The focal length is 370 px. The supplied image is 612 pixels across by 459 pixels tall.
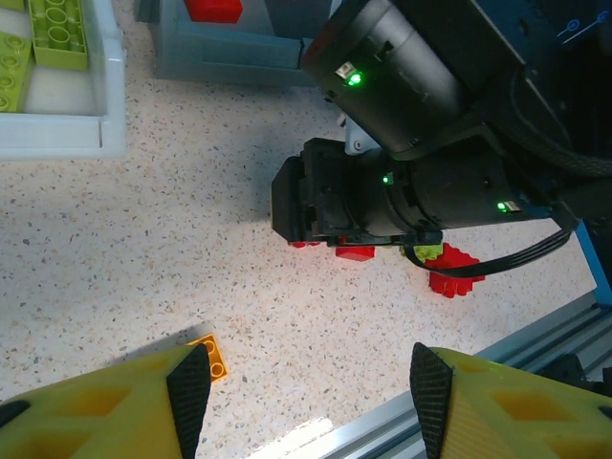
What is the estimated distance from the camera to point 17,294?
0.23m

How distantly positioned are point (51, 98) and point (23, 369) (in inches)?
7.37

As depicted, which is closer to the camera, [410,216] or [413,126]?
[413,126]

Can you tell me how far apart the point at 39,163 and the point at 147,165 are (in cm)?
7.0

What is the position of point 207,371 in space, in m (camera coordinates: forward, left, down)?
(0.094, 0.025, 0.036)

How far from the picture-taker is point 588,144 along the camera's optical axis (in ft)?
0.43

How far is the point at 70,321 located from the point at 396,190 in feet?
0.72

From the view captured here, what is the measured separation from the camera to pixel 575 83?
0.474 ft

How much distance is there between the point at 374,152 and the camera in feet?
0.74

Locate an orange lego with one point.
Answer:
(212, 356)

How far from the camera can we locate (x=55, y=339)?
0.23 meters

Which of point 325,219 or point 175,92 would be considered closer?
point 325,219

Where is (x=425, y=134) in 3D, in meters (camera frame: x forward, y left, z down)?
(0.145, -0.046, -0.037)

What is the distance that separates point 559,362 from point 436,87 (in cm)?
49.3

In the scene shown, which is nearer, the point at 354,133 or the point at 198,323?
the point at 354,133

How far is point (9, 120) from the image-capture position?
21.4 centimetres

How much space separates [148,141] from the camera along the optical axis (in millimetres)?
297

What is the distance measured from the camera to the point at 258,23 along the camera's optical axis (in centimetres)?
38.8
